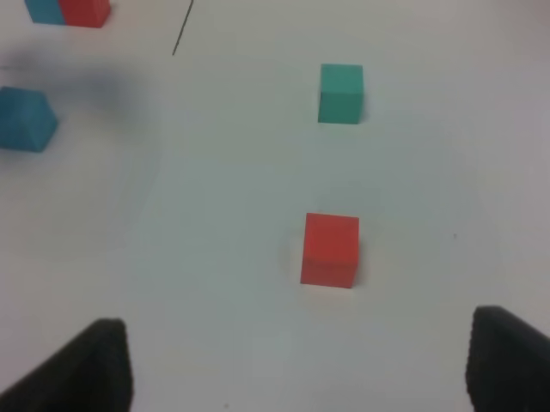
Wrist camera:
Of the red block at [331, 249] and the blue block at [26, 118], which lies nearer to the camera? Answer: The red block.
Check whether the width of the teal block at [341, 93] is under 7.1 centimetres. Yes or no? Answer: Yes.
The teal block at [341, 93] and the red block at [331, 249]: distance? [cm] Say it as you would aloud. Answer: Eighteen centimetres.
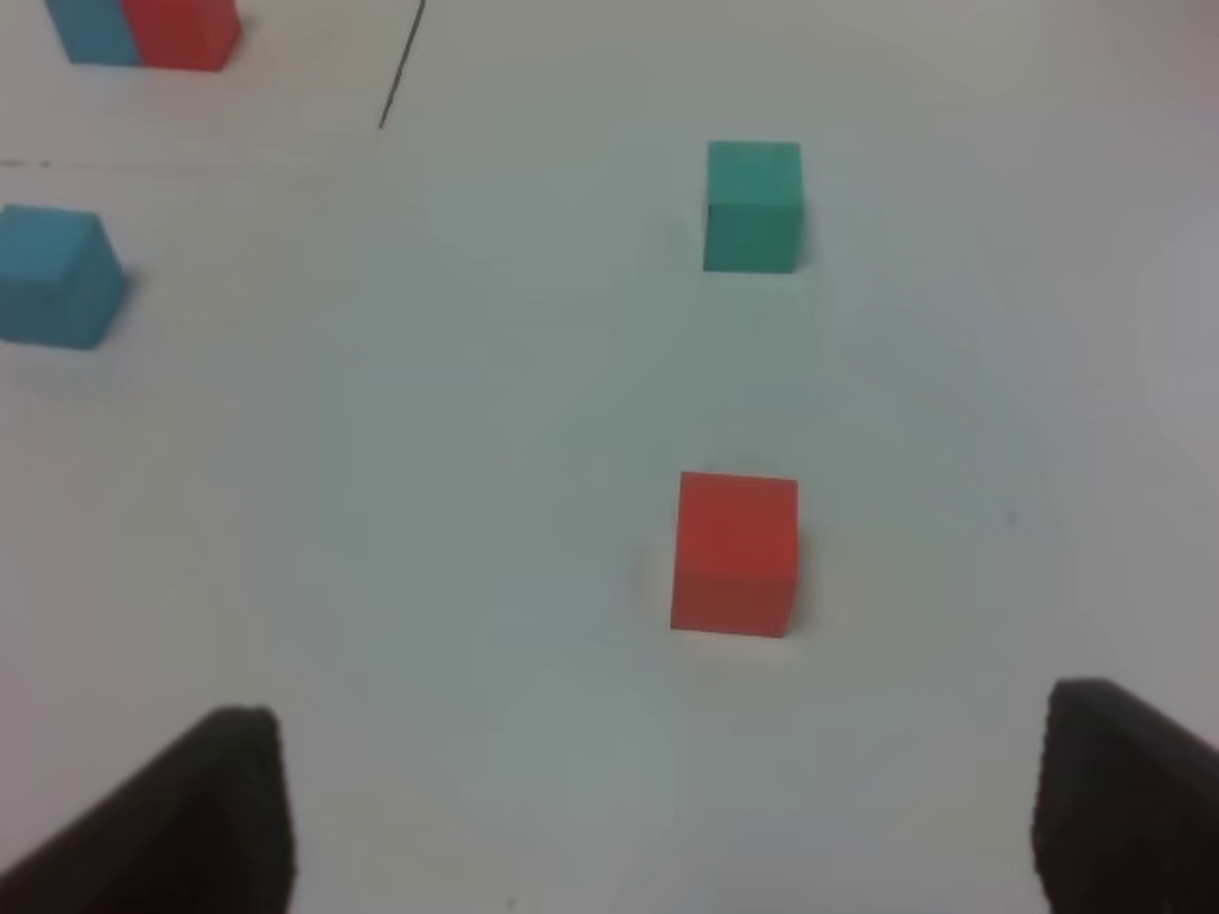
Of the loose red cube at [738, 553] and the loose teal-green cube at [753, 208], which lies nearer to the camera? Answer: The loose red cube.
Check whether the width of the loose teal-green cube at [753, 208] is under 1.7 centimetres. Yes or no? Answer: No.
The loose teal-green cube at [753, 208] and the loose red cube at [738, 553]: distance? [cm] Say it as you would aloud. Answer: Eighteen centimetres.
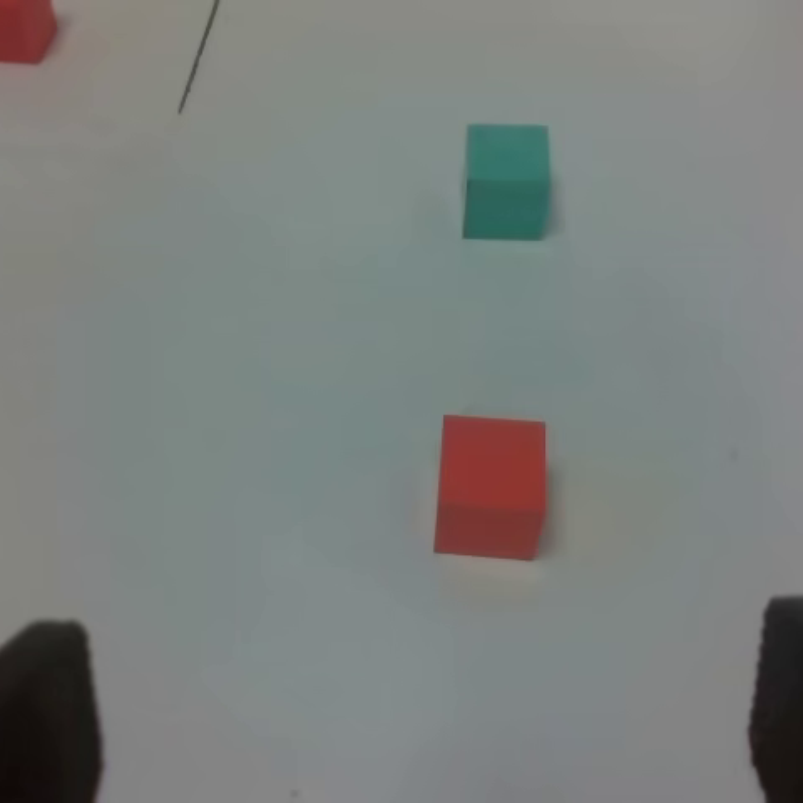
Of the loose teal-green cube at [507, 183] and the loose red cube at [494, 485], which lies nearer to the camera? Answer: The loose red cube.
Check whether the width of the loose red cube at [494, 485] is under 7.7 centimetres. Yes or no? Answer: Yes.
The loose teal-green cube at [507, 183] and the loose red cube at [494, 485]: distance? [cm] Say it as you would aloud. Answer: Eighteen centimetres.
